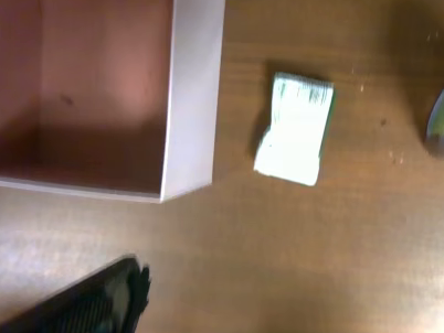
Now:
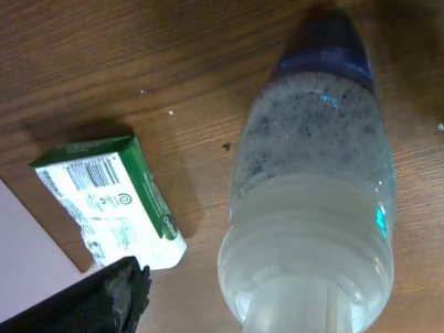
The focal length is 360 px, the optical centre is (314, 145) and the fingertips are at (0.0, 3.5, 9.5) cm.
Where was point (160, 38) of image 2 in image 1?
[381, 47]
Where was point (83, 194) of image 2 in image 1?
[296, 103]
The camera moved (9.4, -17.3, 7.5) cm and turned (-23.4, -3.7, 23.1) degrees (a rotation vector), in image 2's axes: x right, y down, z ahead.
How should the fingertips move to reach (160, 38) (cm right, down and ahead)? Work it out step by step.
Match in image 1: (381, 47)
Lens distortion: small
Corrected for the turn = (381, 47) rotated by (23.4, 3.7, -23.1) degrees = (334, -173)
Disparity in y = -173 - 38 = -211 px
Pixels from centre = -173 - 145 = -318 px
Depth = (focal length * move down - pixels from centre * move ahead) / disparity = (360 * (-17.3) - (-318) * 7.5) / (-211) = (-6228 - (-2385)) / (-211) = -3843 / (-211) = 18.2 cm
Right of the camera = (x - centre x) * depth / focal length = (160 - 314) * 18.2 / 360 = -7.8 cm
Down from the camera = (y - centre y) * depth / focal length = (38 - 145) * 18.2 / 360 = -5.4 cm
Offset = (right, down, depth) - fingertips = (-7.8, -5.4, 18.2) - (0.0, 3.5, 9.5) = (-7.8, -8.9, 8.7) cm
Is that point where the fingertips would close? no
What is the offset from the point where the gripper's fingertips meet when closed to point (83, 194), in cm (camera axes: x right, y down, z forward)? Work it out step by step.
Match in image 1: (296, 103)
Lens distortion: small
Corrected for the turn = (296, 103) rotated by (23.4, 3.7, -23.1) degrees = (269, -51)
Disparity in y = -51 - 194 = -245 px
Pixels from centre = -51 - 145 = -196 px
Depth = (focal length * move down - pixels from centre * move ahead) / disparity = (360 * (-17.3) - (-196) * 7.5) / (-245) = (-6228 - (-1470)) / (-245) = -4758 / (-245) = 19.4 cm
Right of the camera: about -12.6 cm
Down from the camera: about 2.7 cm
Offset = (right, down, depth) - fingertips = (-12.6, 2.7, 19.4) - (0.0, 3.5, 9.5) = (-12.6, -0.8, 9.9) cm
Is that point where the fingertips would close? no
